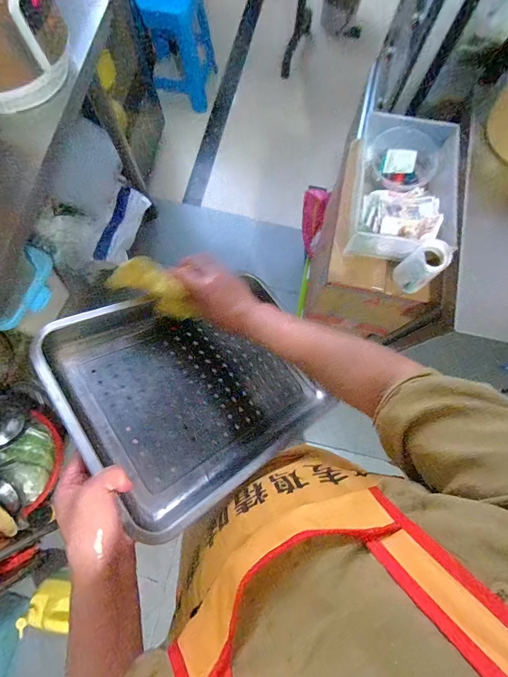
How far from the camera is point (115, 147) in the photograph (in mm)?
1181

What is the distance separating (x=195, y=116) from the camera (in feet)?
5.881

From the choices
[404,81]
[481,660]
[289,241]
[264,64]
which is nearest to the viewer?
[481,660]

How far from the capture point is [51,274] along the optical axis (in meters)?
1.184

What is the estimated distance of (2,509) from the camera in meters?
1.009

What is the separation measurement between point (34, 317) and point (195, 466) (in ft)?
3.245

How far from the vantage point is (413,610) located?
7.56 inches

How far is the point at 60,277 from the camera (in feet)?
4.002

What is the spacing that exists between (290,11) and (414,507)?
91.51 inches

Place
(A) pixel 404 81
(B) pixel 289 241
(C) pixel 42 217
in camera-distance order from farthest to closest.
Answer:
(B) pixel 289 241
(C) pixel 42 217
(A) pixel 404 81

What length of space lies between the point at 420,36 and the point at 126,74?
4.277 feet

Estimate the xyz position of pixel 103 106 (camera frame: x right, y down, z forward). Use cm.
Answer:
(-48.1, -74.5, 109.2)

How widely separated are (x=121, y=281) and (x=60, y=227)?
2.939ft

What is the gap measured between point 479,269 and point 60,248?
1335 millimetres

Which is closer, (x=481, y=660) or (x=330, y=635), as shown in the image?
(x=481, y=660)

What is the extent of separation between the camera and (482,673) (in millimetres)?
157

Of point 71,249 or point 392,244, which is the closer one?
point 392,244

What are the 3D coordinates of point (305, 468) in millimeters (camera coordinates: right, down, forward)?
(65, 162, 426)

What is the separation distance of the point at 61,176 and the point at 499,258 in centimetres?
133.0

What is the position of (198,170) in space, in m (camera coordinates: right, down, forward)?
(-0.314, -0.956, 1.935)

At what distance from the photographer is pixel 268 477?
0.417 metres

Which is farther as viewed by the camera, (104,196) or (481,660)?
(104,196)

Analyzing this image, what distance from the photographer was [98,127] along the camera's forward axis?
3.672ft
